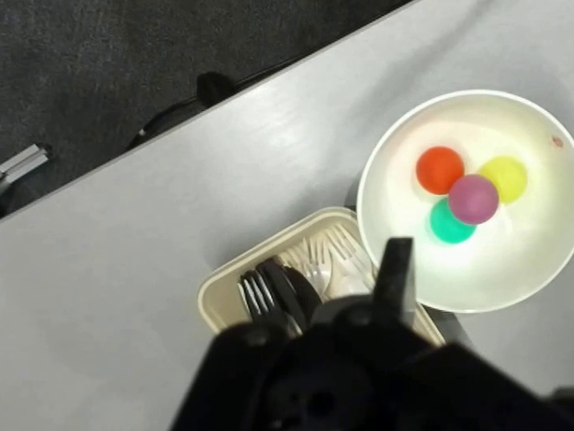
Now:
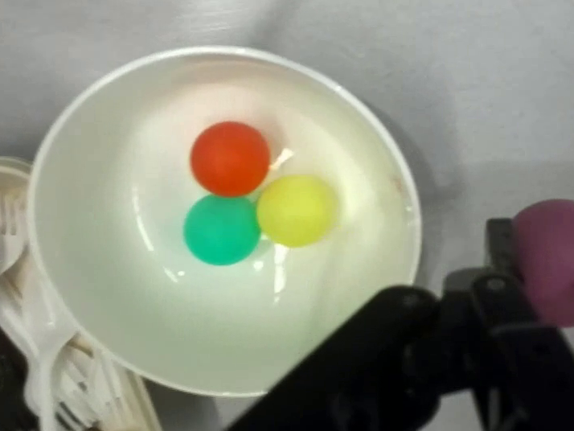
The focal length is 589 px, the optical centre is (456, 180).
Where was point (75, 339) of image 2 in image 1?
hidden
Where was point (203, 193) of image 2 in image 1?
[428, 198]
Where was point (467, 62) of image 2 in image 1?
[564, 57]
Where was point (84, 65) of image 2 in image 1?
[336, 144]
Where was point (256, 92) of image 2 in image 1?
[445, 122]
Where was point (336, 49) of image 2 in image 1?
[481, 79]
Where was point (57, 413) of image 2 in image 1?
hidden
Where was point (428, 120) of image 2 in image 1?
[550, 103]
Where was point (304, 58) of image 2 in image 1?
[463, 92]
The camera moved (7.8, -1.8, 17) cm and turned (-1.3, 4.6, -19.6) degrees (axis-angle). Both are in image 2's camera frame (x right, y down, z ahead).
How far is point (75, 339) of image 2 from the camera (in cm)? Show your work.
Match in image 1: hidden, so can't triangulate
Depth by eye ≈ 36.1 cm
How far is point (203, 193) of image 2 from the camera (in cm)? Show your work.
Match in image 1: (428, 198)
Lens distortion: small
Corrected for the turn = (428, 198) rotated by (1.3, -4.6, 19.6) degrees = (379, 166)
Disparity in x = 379 − 203 = 176 px
Pixels from centre = 379 − 456 = -77 px
Depth = (focal length × move right − pixels from centre × move ahead) ÷ disparity = (589 × 7.8 − (-77) × 17) ÷ 176 = (4594.2 − (-1309)) ÷ 176 = 5903.2 ÷ 176 = 33.5 cm
